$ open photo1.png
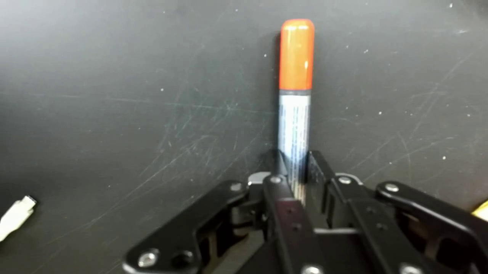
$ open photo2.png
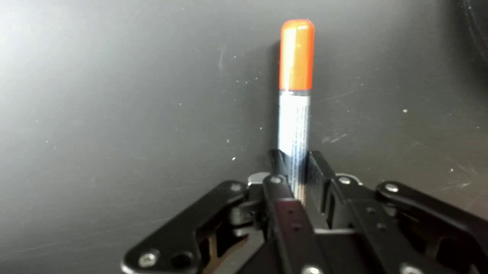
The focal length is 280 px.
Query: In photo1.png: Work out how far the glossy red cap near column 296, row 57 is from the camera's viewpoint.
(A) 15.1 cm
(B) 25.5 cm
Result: (A) 15.1 cm
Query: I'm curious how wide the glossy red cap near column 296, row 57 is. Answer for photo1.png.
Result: 1.8 cm
